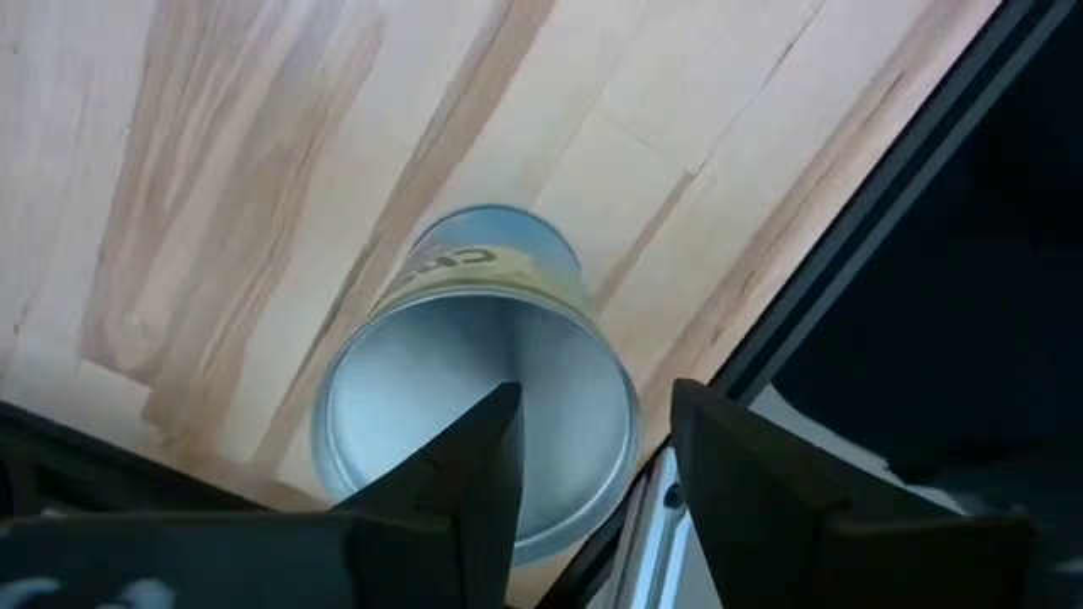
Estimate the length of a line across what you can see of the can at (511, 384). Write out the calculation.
True size ≈ 6.0 cm
Opposite edges: (359, 328), (638, 431)
Size in pixels = sqrt((638 - 359)^2 + (431 - 328)^2) = 297 px
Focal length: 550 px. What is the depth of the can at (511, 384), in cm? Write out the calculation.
Depth = focal length * true size / size in pixels = 550 * 6.0 / 297 = 11.1 cm
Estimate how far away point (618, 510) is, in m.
0.243
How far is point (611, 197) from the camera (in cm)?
19.4
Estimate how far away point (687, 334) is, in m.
0.216
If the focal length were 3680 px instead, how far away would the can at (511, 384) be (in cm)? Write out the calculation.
Depth = focal length * true size / size in pixels = 3680 * 6.0 / 297 = 74.3 cm
